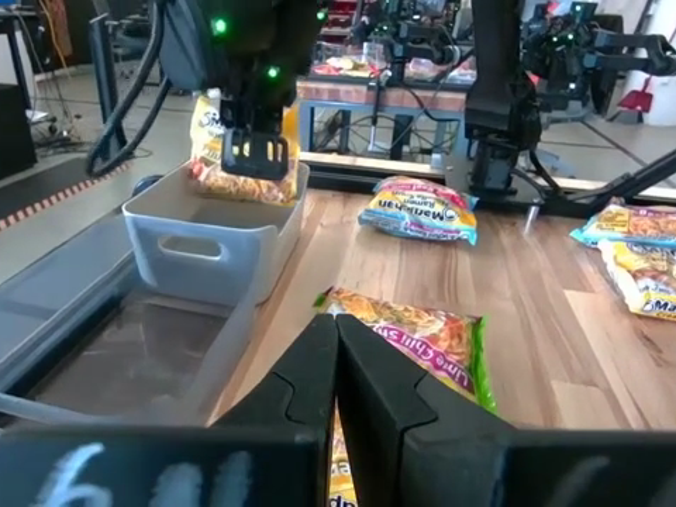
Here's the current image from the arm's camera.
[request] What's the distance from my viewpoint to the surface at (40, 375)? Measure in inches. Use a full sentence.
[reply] Measured from the camera, the surface at (40, 375) is 12 inches away.
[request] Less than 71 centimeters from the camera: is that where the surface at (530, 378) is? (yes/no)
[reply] Yes
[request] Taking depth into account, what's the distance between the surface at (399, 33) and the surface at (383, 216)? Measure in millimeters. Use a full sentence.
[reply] The actual distance between the surface at (399, 33) and the surface at (383, 216) is close to 1364 millimeters.
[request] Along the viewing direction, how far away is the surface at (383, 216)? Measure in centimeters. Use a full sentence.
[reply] The surface at (383, 216) sits 55 centimeters from the camera.
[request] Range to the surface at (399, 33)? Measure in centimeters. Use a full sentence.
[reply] Seen from the camera, the surface at (399, 33) lies at a depth of 168 centimeters.
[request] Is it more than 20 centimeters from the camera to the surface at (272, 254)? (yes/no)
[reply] Yes
